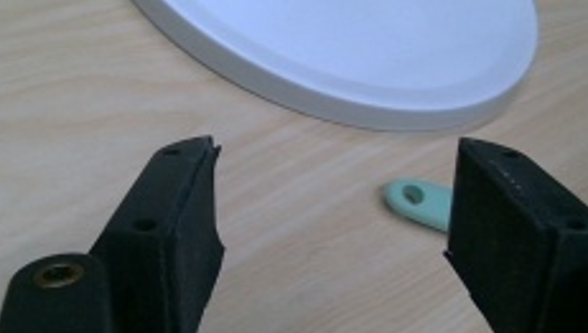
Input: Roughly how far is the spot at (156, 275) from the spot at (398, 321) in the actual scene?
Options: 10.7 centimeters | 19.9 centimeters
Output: 10.7 centimeters
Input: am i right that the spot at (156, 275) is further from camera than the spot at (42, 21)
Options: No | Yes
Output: No
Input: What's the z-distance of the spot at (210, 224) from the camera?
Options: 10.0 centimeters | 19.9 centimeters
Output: 10.0 centimeters
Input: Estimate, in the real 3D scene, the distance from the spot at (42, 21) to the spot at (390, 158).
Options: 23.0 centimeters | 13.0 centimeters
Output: 13.0 centimeters
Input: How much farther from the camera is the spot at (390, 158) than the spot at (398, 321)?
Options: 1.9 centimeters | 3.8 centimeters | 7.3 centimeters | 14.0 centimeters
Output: 3.8 centimeters
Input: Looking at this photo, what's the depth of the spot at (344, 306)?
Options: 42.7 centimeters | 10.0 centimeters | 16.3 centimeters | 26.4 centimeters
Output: 16.3 centimeters
